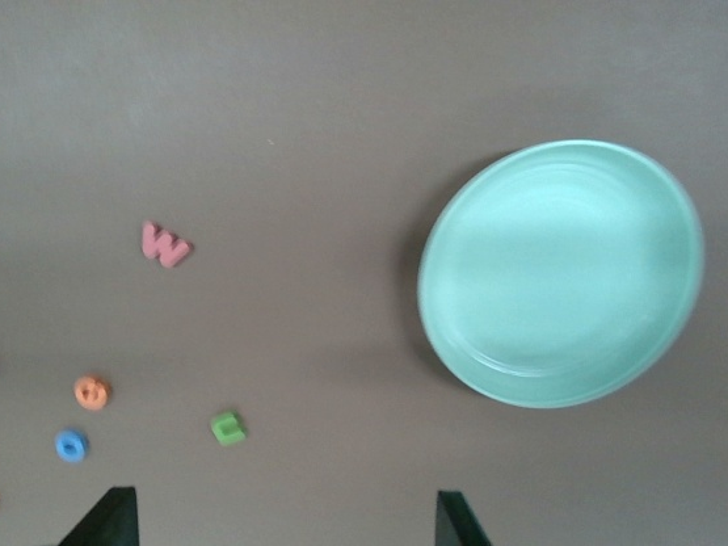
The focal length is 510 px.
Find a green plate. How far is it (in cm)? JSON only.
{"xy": [562, 273], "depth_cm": 38.4}
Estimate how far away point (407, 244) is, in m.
0.384
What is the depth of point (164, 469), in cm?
45.3
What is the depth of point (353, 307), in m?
0.401
